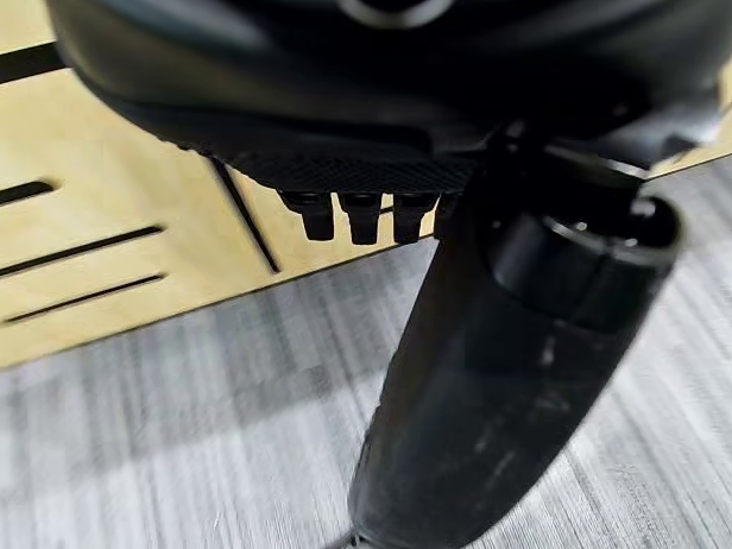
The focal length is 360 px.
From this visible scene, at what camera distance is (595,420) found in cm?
56.0

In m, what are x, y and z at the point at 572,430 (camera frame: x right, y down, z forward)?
(0.037, 0.028, 0.061)

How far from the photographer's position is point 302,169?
7.4 cm

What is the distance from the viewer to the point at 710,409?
0.562m

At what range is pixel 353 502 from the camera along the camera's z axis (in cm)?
9.5

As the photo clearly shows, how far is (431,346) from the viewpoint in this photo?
0.204 ft

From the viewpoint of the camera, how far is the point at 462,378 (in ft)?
0.194

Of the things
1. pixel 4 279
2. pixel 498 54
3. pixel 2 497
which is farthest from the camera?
pixel 2 497

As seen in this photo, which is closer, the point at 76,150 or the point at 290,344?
the point at 76,150

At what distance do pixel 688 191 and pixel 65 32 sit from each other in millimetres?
1027

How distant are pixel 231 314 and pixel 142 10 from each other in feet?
2.087

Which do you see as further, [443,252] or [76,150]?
[76,150]

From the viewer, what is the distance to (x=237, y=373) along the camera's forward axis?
0.595 m

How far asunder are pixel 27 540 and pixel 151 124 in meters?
0.745

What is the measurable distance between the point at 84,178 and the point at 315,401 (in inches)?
16.30

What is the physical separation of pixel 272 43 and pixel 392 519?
0.095m

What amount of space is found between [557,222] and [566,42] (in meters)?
0.021

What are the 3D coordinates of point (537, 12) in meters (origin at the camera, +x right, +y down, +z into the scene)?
(0.019, -0.029, 0.040)

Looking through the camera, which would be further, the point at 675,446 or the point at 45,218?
the point at 675,446

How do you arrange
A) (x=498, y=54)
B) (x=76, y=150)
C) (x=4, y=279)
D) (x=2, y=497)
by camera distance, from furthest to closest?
1. (x=2, y=497)
2. (x=4, y=279)
3. (x=76, y=150)
4. (x=498, y=54)

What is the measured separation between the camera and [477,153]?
60 mm

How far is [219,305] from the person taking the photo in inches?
25.32

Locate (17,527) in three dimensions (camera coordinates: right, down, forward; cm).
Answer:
(-49.9, 36.1, 51.4)
